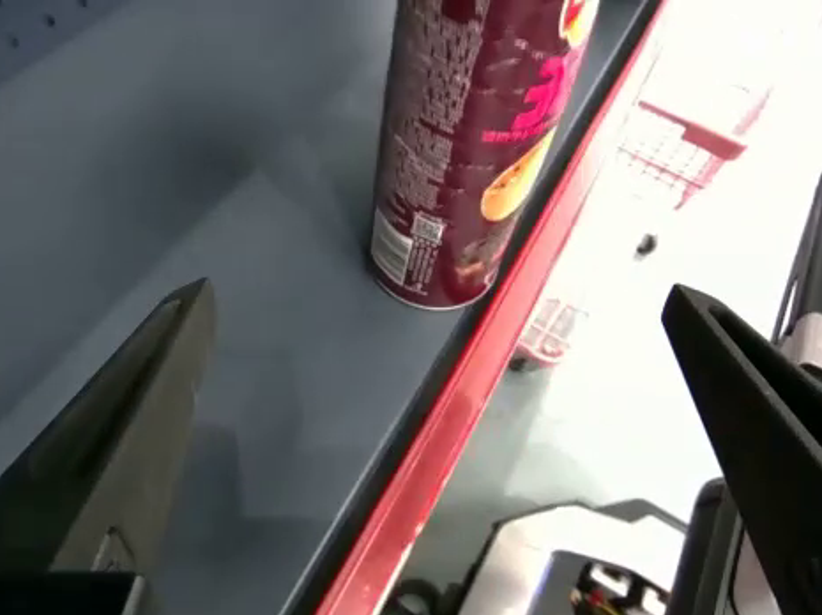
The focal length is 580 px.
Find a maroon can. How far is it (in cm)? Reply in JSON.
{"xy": [485, 60], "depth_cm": 16.8}
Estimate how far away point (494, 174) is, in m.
0.204
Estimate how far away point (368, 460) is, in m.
0.231
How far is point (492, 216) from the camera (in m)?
0.226
